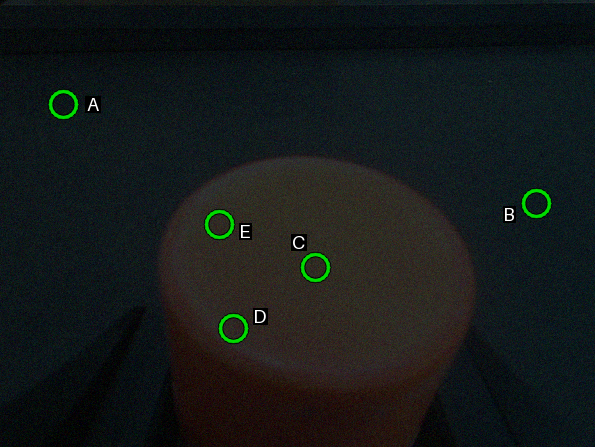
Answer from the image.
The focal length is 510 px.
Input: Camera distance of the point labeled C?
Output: about 8.1 cm
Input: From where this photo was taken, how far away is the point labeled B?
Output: about 62.4 cm
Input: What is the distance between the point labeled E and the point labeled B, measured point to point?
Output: about 61.4 cm
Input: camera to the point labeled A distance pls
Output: about 73.6 cm
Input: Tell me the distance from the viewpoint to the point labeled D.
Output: about 7.2 cm
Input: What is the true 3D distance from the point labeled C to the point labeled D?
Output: about 1.7 cm
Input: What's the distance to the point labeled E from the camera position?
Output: about 8.7 cm
